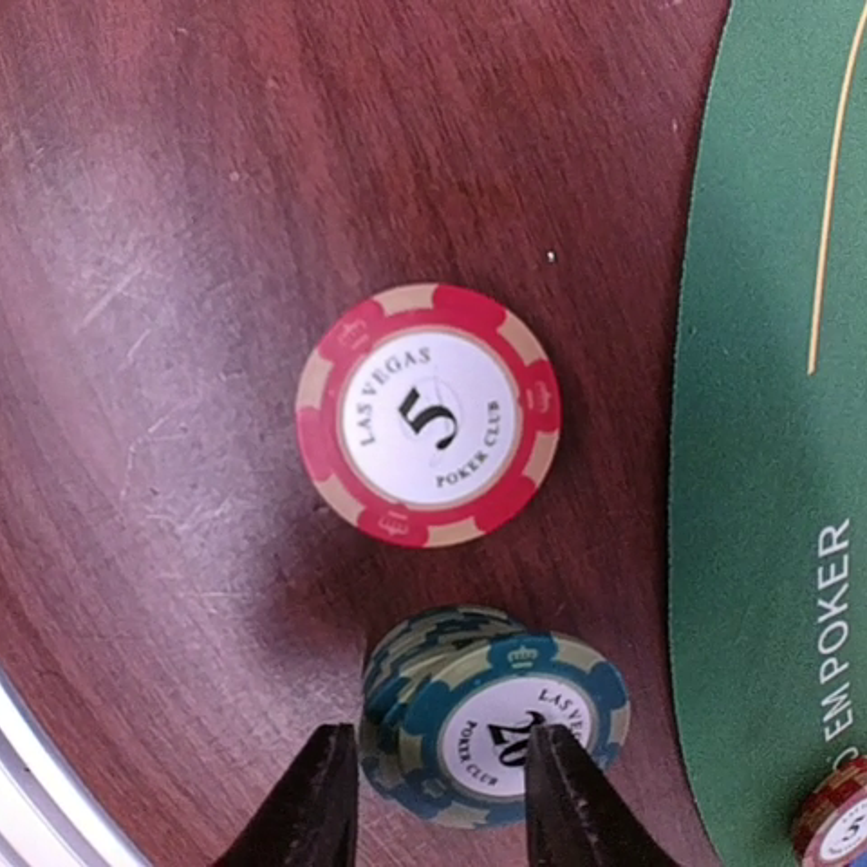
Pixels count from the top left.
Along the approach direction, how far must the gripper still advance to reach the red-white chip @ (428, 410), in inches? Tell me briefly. About 0.8 inches, forward only.
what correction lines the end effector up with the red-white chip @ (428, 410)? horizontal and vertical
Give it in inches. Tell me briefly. 0.1 inches left and 2.1 inches up.
